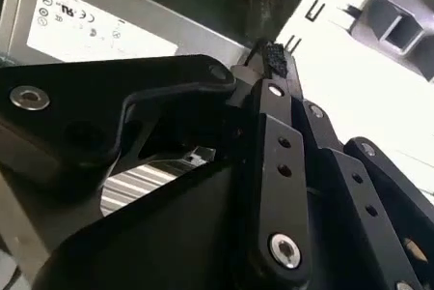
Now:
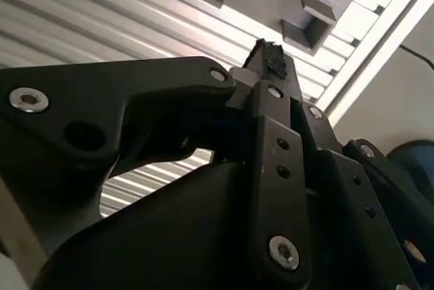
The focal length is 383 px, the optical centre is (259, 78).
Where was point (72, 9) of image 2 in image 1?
hidden
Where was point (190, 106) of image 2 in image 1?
on the gripper
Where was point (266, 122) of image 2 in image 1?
on the gripper
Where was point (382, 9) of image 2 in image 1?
out of view
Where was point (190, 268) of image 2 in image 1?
on the gripper
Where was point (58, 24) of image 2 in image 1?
hidden
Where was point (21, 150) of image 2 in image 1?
on the gripper
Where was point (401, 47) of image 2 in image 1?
out of view
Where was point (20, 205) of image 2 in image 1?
on the gripper
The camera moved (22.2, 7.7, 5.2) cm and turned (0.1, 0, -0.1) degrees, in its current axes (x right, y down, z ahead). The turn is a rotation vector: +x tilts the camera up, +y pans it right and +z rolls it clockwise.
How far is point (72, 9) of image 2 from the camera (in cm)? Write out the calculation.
Same point in image 1: hidden, so can't triangulate
Estimated depth ≈ 36.4 cm
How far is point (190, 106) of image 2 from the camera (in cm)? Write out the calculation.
Same point in image 1: it moves with the camera, so can't triangulate
Estimated depth ≈ 10.1 cm
